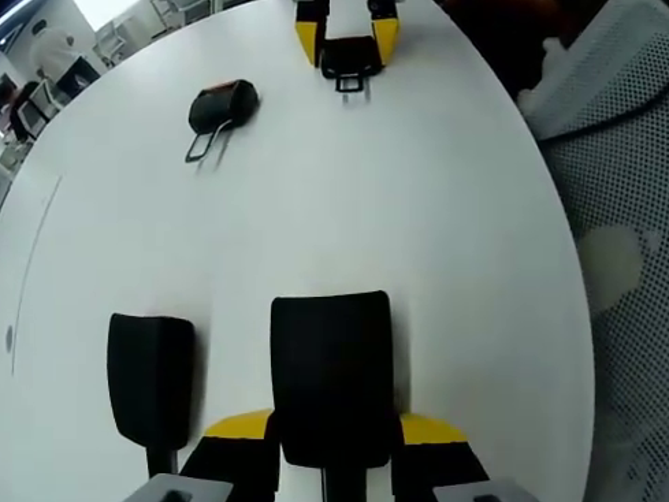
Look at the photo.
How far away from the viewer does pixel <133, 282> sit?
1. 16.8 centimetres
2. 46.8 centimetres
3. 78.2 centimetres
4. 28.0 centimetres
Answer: 1
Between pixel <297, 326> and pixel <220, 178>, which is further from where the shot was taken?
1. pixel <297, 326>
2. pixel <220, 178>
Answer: 2
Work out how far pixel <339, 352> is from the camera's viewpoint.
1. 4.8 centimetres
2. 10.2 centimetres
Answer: 2
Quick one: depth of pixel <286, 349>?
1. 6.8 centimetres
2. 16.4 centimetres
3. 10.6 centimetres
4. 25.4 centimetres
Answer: 3
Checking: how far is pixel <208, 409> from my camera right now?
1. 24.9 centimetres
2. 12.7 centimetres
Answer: 2
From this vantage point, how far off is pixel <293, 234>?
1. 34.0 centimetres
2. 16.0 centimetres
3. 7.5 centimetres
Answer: 2
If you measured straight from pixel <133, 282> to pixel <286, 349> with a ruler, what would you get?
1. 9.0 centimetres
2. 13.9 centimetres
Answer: 2
